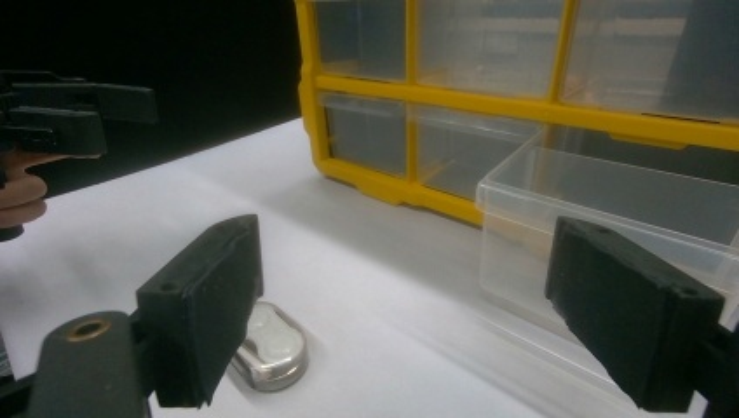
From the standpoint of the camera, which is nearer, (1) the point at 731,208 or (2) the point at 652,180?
(1) the point at 731,208

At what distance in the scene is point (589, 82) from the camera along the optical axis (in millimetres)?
241

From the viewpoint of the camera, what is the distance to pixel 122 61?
1.561ft

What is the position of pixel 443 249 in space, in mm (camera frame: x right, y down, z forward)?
(64, 34, 322)

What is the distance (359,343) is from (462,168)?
0.589 ft

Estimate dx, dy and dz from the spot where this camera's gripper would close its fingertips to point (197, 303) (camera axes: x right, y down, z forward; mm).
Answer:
(-40, 9, -44)

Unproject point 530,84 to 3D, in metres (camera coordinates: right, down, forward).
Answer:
(0.115, -0.089, 0.267)

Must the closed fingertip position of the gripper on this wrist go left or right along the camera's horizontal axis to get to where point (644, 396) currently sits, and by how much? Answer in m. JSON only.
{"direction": "right", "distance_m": 0.039}

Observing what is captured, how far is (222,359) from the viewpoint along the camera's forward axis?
7.8 centimetres

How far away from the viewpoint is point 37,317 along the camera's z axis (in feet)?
0.921

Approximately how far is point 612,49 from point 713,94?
5.7cm

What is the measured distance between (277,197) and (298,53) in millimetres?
337

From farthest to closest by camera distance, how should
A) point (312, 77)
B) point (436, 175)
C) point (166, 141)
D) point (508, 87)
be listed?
point (166, 141), point (312, 77), point (436, 175), point (508, 87)

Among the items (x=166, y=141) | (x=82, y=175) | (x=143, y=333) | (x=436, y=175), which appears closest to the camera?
(x=143, y=333)

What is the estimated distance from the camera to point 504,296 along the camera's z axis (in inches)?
9.18

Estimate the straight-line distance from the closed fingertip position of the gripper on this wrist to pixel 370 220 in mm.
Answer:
257

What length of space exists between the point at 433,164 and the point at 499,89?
95 millimetres

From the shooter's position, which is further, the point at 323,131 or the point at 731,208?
the point at 323,131

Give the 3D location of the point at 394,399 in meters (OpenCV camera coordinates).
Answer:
(0.015, 0.105, 0.207)

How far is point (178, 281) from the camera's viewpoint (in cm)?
6.9

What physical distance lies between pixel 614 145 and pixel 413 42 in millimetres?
171

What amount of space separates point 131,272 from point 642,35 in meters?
0.403

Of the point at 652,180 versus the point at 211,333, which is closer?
the point at 211,333

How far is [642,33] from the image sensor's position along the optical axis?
214mm

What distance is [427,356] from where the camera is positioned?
0.756ft

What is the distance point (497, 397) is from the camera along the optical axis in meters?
0.205

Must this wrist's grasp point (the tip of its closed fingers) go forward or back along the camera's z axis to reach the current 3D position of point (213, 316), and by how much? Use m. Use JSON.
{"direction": "back", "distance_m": 0.038}
